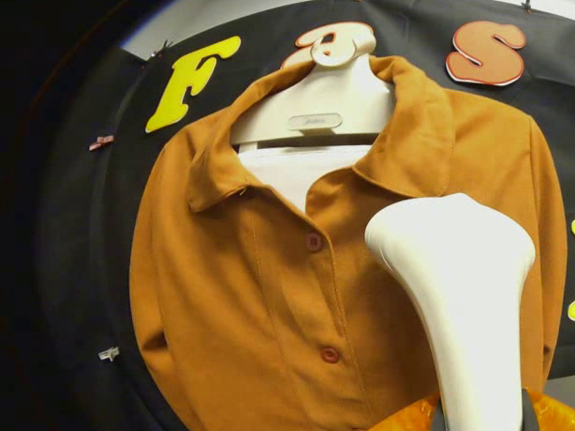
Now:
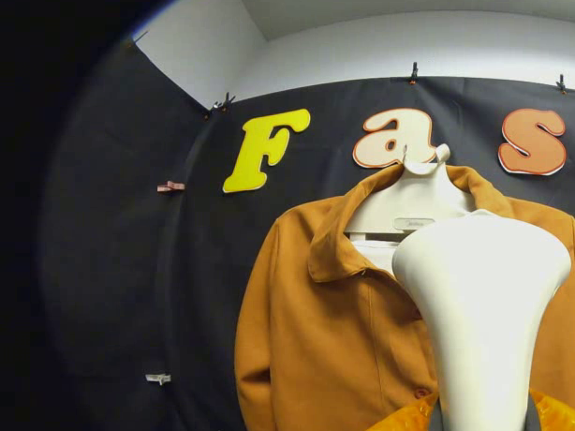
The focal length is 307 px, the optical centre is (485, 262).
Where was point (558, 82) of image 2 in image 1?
[523, 3]
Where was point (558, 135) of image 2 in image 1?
[517, 48]
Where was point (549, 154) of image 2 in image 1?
[504, 65]
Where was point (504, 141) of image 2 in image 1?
[454, 50]
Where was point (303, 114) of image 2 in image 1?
[234, 41]
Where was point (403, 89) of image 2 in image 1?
[346, 6]
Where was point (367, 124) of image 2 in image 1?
[300, 39]
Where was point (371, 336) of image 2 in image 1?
[259, 280]
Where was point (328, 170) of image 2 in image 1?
hidden
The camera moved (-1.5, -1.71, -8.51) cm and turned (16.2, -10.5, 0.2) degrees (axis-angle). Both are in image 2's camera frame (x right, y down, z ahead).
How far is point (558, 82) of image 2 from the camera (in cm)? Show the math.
Match in image 1: (523, 3)
Lens distortion: too large to triangulate
Depth by eye ≈ 91.5 cm
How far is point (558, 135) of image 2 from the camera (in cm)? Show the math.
Match in image 1: (517, 48)
Lens distortion: too large to triangulate
Depth by eye ≈ 83.1 cm
